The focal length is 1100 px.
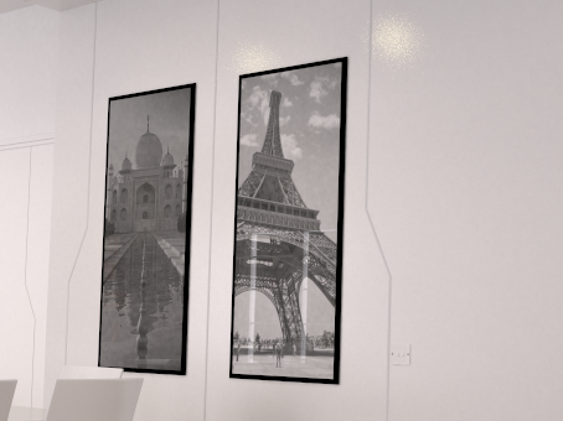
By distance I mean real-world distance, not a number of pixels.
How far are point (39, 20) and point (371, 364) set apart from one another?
3928 mm

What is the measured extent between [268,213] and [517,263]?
159cm

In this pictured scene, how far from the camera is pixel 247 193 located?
637 cm

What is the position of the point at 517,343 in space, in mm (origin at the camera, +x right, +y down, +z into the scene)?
(1124, 634, 5194)

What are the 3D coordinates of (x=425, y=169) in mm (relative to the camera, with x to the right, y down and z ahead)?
(739, -211, 5636)

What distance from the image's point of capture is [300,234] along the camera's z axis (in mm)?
6088

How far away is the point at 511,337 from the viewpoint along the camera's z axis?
5218 millimetres

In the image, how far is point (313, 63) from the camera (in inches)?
243

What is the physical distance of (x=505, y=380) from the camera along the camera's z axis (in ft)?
17.1

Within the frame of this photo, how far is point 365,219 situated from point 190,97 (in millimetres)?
1553

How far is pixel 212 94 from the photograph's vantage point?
6.66m

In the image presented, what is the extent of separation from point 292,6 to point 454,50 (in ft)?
3.76

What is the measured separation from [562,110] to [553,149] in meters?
0.18

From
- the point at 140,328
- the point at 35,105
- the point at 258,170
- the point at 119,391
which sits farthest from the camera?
the point at 35,105

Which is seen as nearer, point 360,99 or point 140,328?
point 360,99

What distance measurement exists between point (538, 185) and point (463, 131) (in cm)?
51

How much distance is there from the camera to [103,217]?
717 cm

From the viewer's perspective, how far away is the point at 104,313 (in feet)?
23.1

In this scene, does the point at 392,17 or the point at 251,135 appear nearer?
the point at 392,17

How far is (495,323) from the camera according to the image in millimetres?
5282

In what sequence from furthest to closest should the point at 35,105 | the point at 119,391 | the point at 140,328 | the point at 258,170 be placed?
the point at 35,105 → the point at 140,328 → the point at 258,170 → the point at 119,391

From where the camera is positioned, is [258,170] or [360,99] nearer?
[360,99]

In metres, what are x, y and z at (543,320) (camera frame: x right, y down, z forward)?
(1.23, 0.51, 5.12)
